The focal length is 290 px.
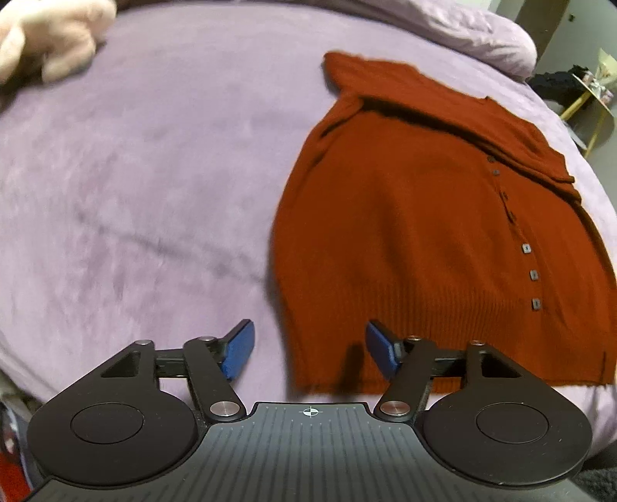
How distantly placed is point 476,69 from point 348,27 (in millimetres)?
373

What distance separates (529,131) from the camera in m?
0.40

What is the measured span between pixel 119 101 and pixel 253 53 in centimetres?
22.4

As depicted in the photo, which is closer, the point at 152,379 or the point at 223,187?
the point at 152,379

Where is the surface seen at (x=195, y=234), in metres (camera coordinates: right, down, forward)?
(-0.080, -0.015, 0.192)

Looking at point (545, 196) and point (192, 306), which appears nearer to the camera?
point (192, 306)

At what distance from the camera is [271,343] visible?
168mm

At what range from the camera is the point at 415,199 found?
228 mm

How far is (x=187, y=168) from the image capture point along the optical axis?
0.720ft

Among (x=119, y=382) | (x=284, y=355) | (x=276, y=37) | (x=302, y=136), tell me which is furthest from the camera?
(x=276, y=37)

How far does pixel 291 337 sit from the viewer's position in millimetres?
168

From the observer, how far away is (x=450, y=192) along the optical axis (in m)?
0.24

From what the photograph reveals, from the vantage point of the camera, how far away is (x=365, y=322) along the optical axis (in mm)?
176

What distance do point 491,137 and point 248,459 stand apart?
0.45 meters

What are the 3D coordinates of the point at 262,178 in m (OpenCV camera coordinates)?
(-0.038, -0.063, 0.227)

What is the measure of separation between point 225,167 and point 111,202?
0.10 meters

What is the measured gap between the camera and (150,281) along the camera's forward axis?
171 mm

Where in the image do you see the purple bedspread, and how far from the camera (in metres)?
[135,193], 0.198 metres
